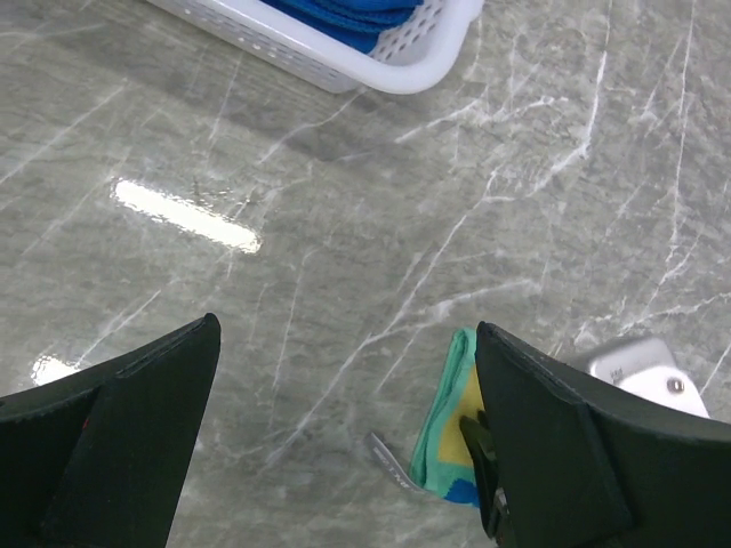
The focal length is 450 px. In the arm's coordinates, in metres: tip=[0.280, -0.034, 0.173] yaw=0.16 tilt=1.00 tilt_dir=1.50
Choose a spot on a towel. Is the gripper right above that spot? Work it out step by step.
Towel: pixel (442, 470)
Where the gripper would land: (277, 319)
Error right in the picture ≈ 0.121 m
Error up in the picture ≈ -0.110 m
Picture right, in the arm's axes = (cos(yaw), sin(yaw)) = (cos(0.16), sin(0.16)) = (0.987, 0.159)
Picture up, in the arm's axes = (-sin(yaw), cos(yaw)) = (-0.159, 0.987)
Move = error right · picture right + error up · picture up = 0.121 · (0.987, 0.159) + (-0.110) · (-0.159, 0.987) = (0.137, -0.089) m
New position = tip + move = (0.280, -0.034) + (0.137, -0.089) = (0.417, -0.123) m
Distance to move = √(0.137² + (-0.089)²) = 0.163 m
Lined up (within 0.02 m)? 0.163 ≥ 0.02, so no
